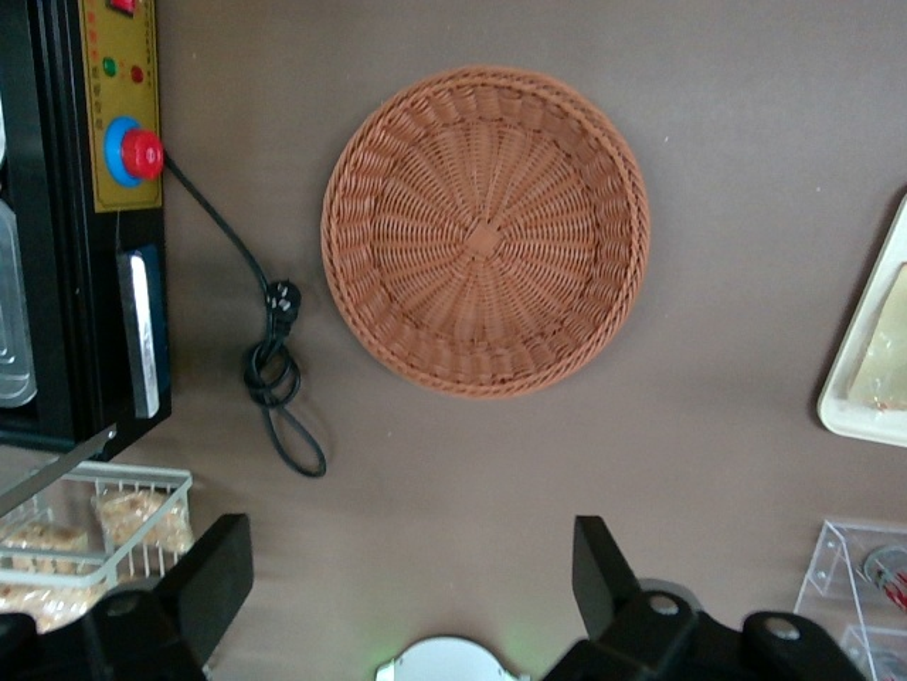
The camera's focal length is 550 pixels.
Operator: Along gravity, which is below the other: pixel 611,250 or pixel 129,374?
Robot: pixel 611,250
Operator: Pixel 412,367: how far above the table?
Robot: 4.8 centimeters
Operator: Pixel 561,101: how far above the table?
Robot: 5.5 centimeters
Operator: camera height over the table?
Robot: 55.2 centimeters
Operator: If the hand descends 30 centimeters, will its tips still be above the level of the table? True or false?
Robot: true
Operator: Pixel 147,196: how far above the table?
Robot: 4.0 centimeters
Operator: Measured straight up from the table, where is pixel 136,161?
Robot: 7.9 centimeters
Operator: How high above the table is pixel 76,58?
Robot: 10.8 centimeters
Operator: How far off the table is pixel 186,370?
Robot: 0.0 centimeters
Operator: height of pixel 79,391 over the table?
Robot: 12.8 centimeters
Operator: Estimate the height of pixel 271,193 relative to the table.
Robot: 0.0 centimeters
